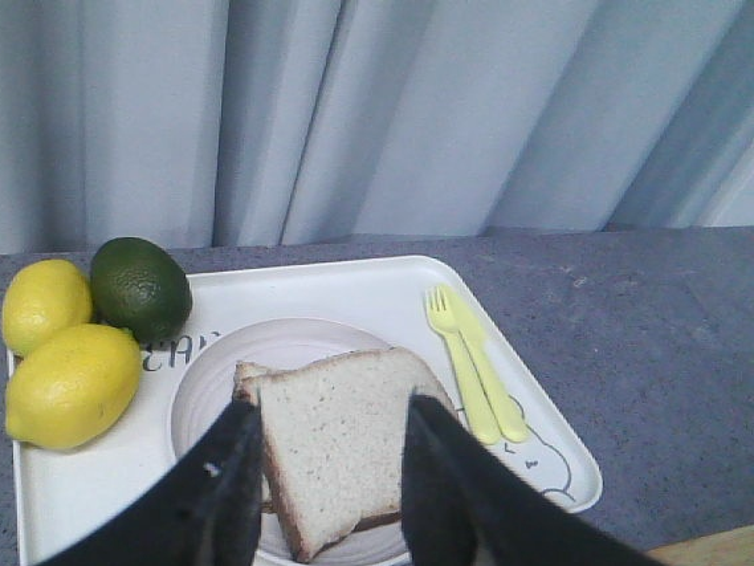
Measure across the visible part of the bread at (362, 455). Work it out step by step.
True span ≈ 10.6 cm
Edges: (329, 357), (385, 522)
Apparent span = √((385 - 329)² + (522 - 357)²) = 174 px
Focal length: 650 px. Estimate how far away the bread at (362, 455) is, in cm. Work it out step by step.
Depth = focal length × true span / apparent span = 650 × 10.6 / 174 = 39.6 cm
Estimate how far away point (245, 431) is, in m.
0.102
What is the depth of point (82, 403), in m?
0.377
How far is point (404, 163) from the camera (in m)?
0.613
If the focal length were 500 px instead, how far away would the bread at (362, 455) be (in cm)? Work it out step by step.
Depth = focal length × true span / apparent span = 500 × 10.6 / 174 = 30.5 cm
